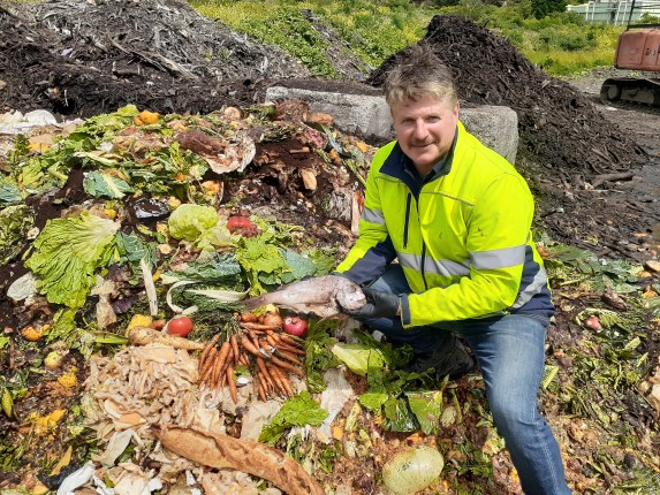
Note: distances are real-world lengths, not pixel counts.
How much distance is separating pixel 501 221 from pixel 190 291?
7.18 ft

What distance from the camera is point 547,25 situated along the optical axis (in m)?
35.2

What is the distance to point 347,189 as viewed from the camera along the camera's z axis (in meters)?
5.38

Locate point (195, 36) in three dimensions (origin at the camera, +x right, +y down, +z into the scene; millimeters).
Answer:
(-3449, -5405, 13565)

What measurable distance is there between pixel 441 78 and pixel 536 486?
2.04m

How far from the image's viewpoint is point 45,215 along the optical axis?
4.20 metres

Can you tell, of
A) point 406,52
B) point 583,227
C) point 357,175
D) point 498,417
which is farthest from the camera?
point 406,52

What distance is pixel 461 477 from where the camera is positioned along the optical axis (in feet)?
10.4

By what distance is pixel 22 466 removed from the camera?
310cm

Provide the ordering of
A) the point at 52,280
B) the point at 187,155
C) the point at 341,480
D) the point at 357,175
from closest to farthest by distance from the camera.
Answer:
the point at 341,480, the point at 52,280, the point at 187,155, the point at 357,175

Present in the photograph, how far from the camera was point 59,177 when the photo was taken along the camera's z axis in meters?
4.62

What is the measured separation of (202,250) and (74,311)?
0.99m

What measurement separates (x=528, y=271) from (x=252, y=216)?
246 centimetres

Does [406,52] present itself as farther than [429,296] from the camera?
Yes

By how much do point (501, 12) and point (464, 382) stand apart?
45700 millimetres

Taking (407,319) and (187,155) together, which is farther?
(187,155)

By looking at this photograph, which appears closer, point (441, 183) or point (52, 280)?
point (441, 183)

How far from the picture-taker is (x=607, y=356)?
3.84 meters

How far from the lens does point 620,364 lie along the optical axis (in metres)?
3.78

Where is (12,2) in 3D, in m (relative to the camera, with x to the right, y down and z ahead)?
(-8.50, -6.55, 14.07)

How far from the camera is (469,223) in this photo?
8.87 ft

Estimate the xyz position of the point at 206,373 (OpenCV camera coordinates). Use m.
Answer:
(-0.77, 0.79, 3.32)

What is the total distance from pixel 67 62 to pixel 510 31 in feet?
94.1
